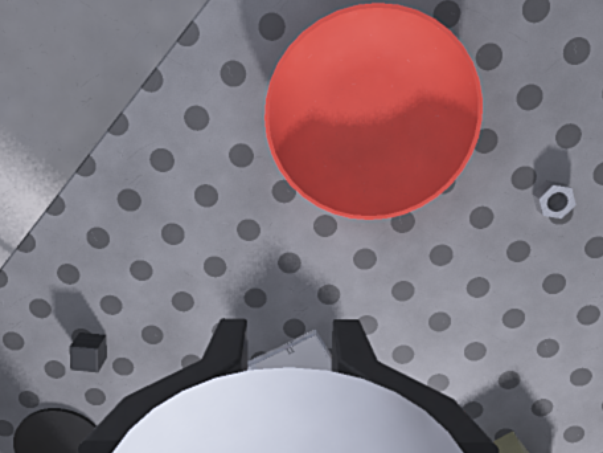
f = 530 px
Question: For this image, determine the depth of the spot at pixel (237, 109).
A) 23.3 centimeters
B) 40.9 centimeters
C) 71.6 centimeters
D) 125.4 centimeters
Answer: B)

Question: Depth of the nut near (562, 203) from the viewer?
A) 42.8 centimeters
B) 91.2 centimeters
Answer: A)

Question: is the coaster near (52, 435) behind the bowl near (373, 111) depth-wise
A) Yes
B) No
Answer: A)

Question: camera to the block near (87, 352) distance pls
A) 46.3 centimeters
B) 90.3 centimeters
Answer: A)

